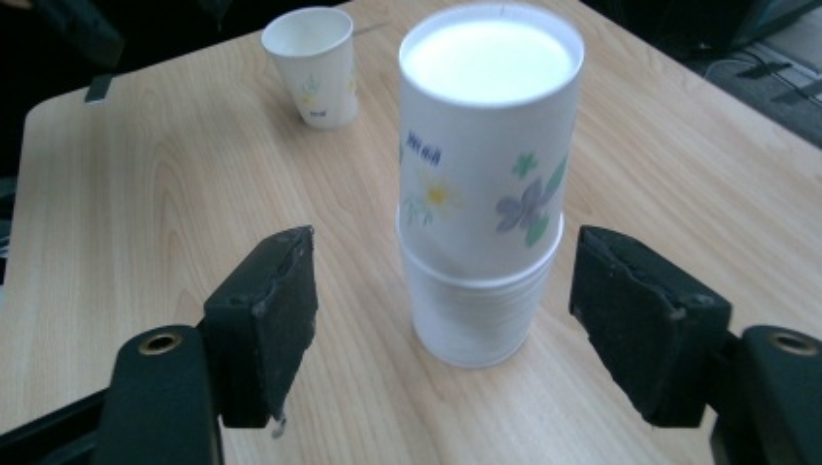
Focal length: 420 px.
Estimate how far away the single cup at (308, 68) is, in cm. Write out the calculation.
Actual span ≈ 5.9 cm
Opposite edges: (277, 70), (353, 67)
Span in the image = √((353 - 277)² + (70 - 67)²) = 76 px
Distance = focal length × actual span / span in the image = 420 × 5.9 / 76 = 32.6 cm
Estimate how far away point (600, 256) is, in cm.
8.7
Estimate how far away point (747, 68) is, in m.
1.294
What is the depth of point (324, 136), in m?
0.377
